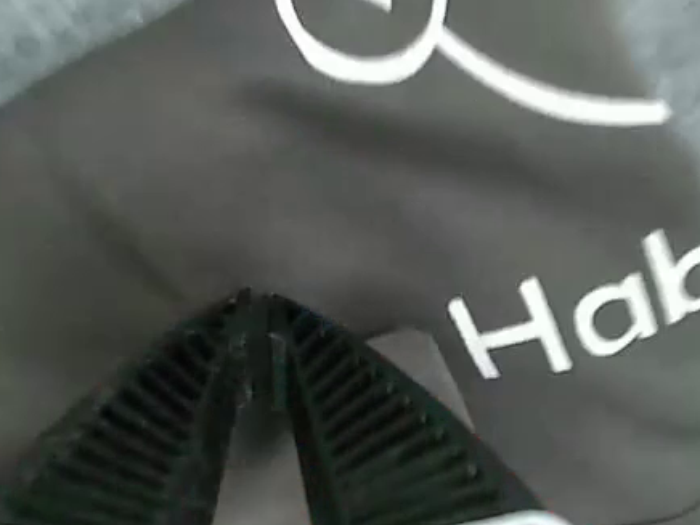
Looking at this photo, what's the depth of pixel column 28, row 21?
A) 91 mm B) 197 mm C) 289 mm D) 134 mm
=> D)
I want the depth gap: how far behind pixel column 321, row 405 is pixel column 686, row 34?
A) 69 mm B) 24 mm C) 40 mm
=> C)
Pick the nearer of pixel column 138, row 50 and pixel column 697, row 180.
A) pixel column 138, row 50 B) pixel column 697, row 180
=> A)
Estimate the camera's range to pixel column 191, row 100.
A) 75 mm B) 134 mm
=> B)
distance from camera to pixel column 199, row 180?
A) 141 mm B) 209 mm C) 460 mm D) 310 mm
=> A)
